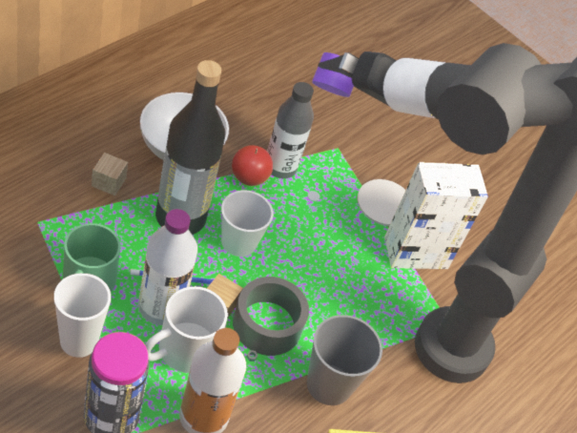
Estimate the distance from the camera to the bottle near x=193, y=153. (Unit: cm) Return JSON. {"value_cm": 137}
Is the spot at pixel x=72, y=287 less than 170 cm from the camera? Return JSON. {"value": true}
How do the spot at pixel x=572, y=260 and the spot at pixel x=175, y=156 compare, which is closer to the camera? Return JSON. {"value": "spot at pixel x=175, y=156"}
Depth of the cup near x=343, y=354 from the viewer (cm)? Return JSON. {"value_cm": 140}
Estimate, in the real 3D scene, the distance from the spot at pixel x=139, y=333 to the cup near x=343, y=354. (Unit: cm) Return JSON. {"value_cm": 28}
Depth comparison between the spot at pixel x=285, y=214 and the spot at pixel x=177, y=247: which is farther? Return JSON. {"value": "spot at pixel x=285, y=214"}
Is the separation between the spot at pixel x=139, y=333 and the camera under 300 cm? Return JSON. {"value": true}
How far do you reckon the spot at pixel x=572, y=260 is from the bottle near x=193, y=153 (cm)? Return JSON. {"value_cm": 65}
